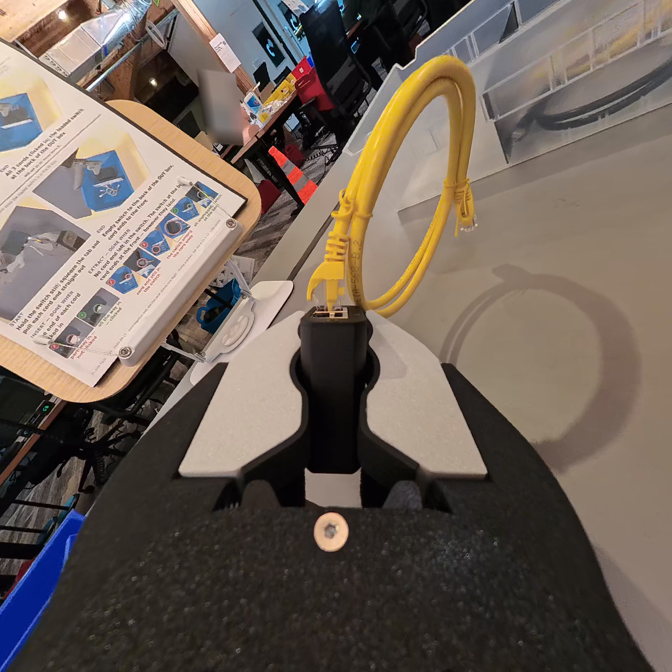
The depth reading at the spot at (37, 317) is 31 centimetres.
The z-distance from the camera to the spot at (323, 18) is 199 centimetres.
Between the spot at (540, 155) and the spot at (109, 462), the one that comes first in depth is the spot at (540, 155).
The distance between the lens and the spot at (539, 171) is 26 centimetres.
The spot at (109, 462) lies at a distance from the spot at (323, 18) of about 376 centimetres.
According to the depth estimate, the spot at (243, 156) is 264 centimetres from the camera.
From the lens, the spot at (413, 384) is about 9 centimetres away.
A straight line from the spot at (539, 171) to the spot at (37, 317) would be 53 centimetres long.
